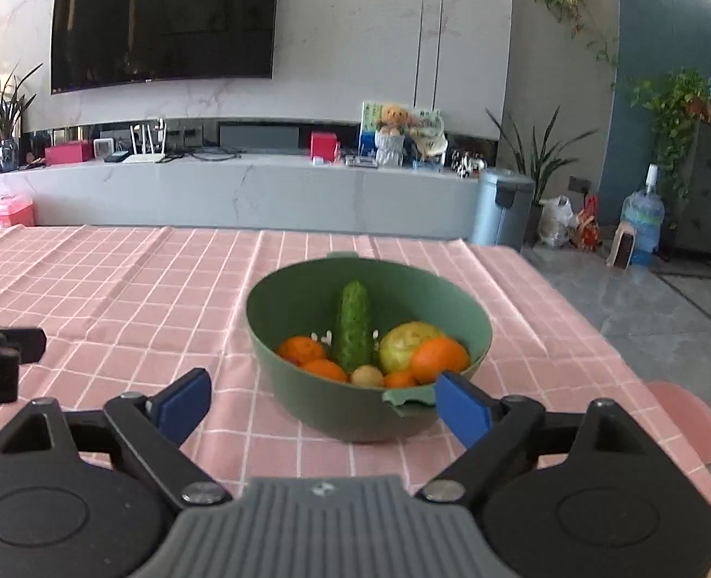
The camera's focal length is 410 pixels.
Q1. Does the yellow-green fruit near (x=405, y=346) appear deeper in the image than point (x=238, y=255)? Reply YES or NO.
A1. NO

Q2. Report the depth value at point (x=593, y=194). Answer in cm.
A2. 212.8 centimeters

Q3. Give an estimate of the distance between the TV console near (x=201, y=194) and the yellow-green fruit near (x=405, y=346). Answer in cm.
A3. 163.1 centimeters

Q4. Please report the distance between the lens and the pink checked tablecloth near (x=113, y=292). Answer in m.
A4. 0.438 meters

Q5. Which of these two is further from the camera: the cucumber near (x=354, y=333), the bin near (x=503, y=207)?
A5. the bin

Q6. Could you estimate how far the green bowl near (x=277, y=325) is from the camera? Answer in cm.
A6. 35.7 centimeters

